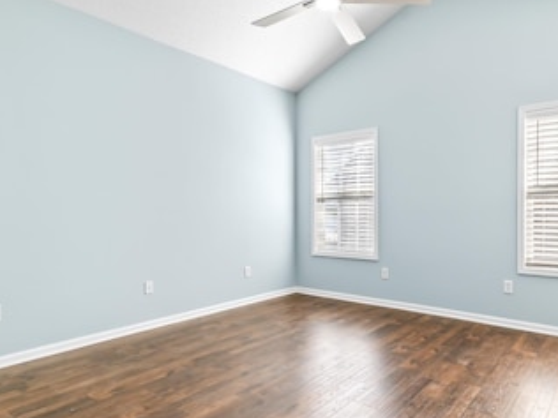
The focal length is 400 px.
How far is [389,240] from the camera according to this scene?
4.53 m

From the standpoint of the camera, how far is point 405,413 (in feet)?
6.83

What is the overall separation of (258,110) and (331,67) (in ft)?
3.54

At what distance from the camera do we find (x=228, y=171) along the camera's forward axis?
4832mm

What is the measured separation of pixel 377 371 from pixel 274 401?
0.79 metres

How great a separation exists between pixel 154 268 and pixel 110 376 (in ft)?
4.46

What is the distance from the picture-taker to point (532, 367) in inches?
101

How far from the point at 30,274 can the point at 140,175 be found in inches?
48.5

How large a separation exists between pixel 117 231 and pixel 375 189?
2.75 metres

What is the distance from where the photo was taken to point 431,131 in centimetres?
418

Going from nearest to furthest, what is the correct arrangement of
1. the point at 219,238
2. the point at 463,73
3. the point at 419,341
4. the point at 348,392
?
1. the point at 348,392
2. the point at 419,341
3. the point at 463,73
4. the point at 219,238

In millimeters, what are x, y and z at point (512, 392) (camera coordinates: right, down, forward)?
(1465, 1148, 2234)

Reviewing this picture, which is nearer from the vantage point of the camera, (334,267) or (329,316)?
(329,316)

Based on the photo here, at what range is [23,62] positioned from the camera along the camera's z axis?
3470mm

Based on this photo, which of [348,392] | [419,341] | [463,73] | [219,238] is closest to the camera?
[348,392]

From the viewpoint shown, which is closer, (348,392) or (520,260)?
(348,392)

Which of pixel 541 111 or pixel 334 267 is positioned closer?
pixel 541 111

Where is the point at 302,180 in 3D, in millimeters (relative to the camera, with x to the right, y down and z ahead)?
(388, -363, 5550)

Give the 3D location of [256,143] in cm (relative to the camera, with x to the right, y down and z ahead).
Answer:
(-21, -79, 515)

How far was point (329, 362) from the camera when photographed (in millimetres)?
2915

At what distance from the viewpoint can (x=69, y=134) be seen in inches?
144

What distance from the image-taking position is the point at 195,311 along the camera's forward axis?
14.6 ft

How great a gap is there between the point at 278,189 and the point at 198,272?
1563mm
